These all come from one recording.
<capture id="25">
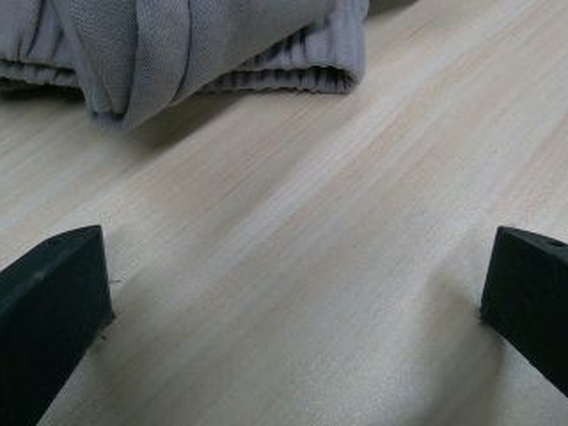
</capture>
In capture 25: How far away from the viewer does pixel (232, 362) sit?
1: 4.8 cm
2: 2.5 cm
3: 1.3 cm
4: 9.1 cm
4
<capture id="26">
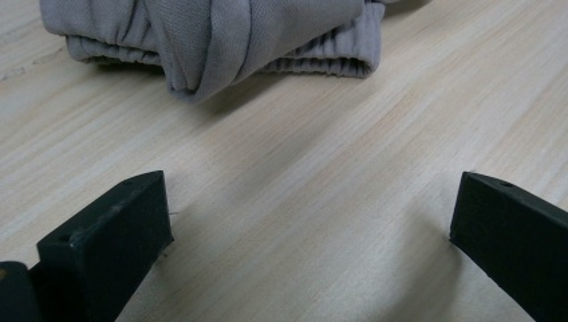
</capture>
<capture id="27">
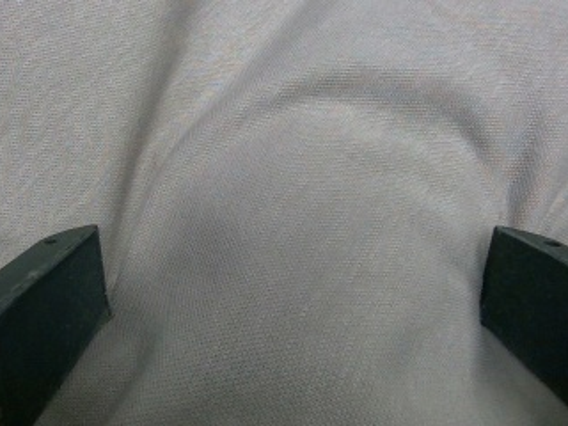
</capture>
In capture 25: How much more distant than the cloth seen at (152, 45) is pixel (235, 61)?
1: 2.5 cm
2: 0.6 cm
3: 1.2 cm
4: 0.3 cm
1
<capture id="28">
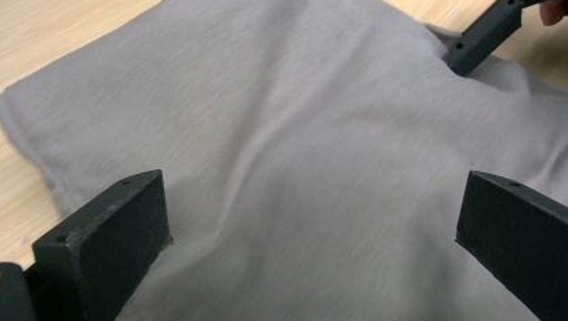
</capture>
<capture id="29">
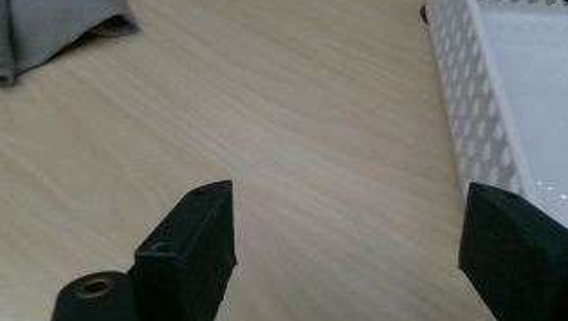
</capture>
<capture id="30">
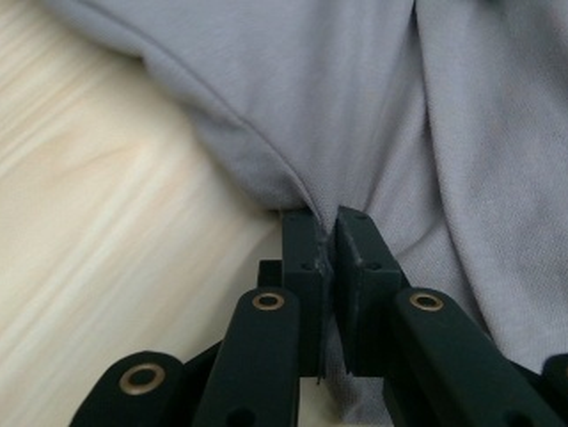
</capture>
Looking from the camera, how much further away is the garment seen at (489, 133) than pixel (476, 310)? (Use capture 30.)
3.0 cm.
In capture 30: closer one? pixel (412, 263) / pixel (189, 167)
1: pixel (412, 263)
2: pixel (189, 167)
1
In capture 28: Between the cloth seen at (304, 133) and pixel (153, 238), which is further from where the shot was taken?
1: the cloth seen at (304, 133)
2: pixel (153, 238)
1
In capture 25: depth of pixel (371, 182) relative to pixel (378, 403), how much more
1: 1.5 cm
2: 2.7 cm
2
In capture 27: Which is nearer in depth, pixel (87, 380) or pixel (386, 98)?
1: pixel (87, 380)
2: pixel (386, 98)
1
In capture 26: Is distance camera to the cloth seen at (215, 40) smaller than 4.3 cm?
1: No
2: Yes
1
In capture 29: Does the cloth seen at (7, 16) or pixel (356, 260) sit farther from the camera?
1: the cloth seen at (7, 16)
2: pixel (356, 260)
1
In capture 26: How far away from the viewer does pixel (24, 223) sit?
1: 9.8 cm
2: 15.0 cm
1
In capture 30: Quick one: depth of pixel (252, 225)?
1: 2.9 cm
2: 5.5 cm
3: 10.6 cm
3
